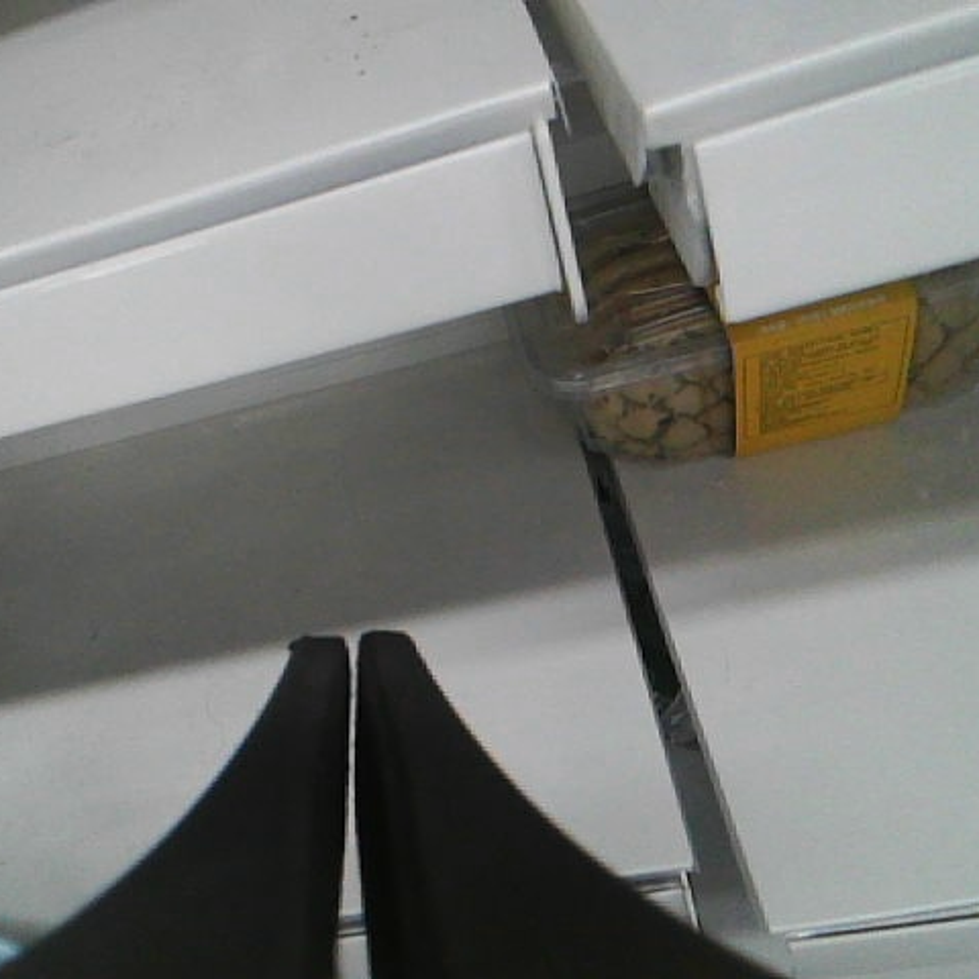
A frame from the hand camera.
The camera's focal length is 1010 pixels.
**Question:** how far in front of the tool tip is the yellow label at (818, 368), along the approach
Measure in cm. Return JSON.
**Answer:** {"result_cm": 31.7}

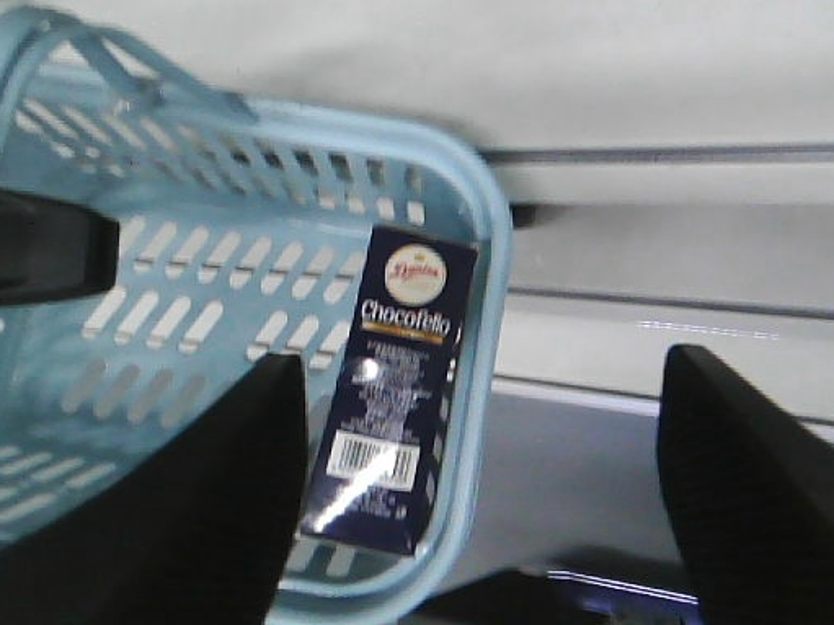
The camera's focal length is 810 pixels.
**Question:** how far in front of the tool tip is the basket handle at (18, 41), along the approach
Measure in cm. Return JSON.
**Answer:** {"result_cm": 15.2}

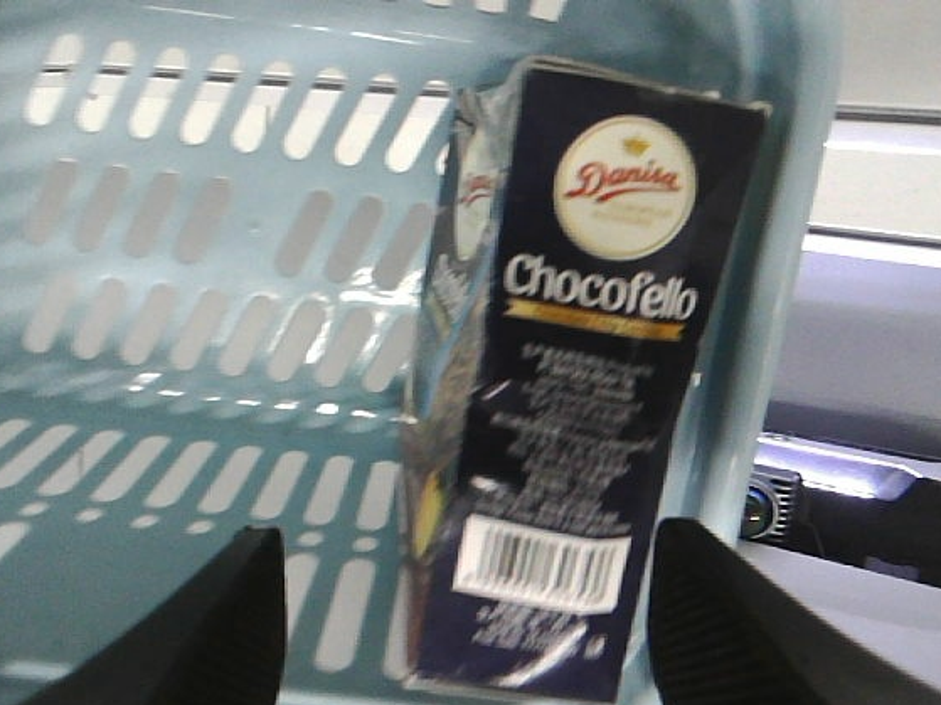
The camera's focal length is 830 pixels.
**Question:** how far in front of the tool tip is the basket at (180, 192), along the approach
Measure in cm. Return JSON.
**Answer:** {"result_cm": 19.1}

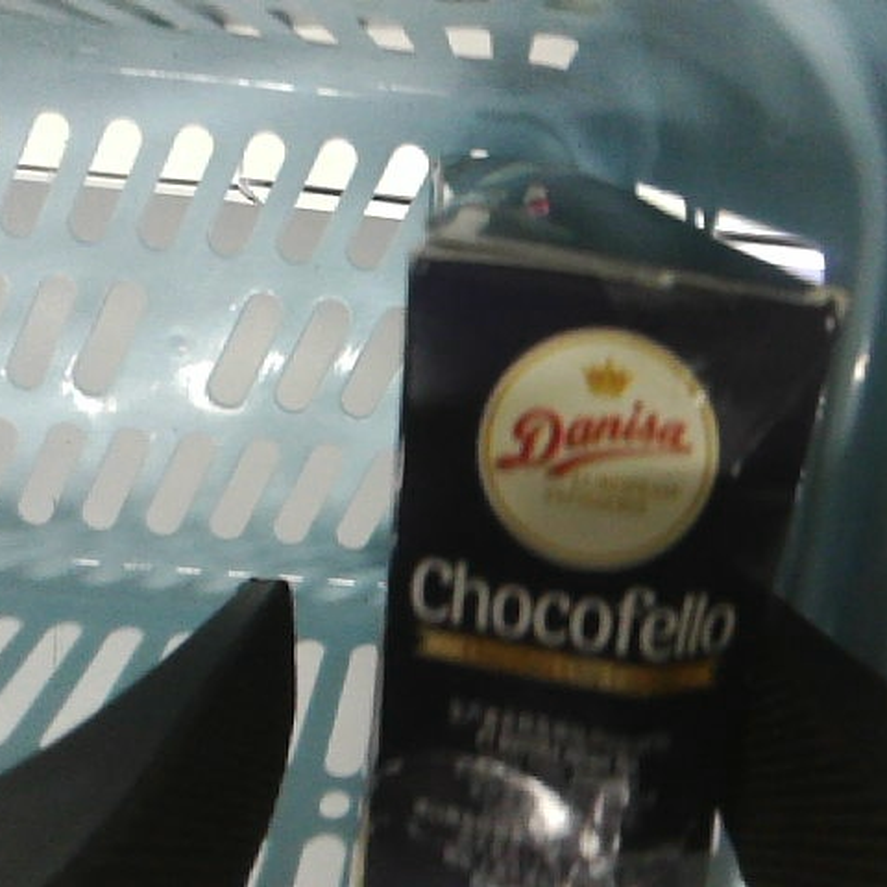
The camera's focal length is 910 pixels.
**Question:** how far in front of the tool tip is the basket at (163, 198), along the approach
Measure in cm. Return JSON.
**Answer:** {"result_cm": 13.1}

